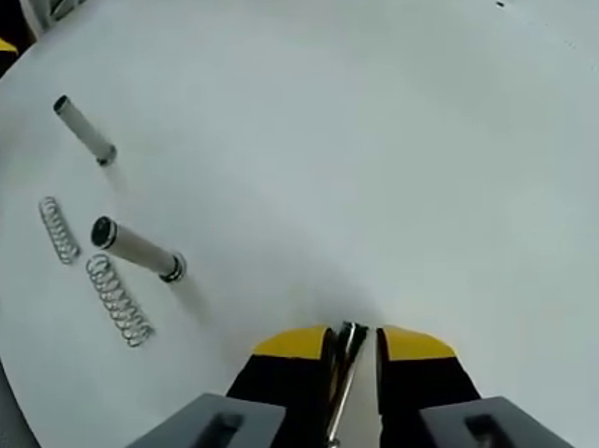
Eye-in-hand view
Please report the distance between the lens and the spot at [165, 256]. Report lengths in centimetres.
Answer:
about 13.0 centimetres
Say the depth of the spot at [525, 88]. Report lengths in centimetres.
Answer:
about 17.2 centimetres
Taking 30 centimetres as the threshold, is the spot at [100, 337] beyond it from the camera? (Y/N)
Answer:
N
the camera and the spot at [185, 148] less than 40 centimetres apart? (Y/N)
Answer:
Y
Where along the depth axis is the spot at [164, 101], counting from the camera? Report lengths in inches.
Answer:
about 7.5 inches
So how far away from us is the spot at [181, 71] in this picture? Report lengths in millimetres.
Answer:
about 200 millimetres
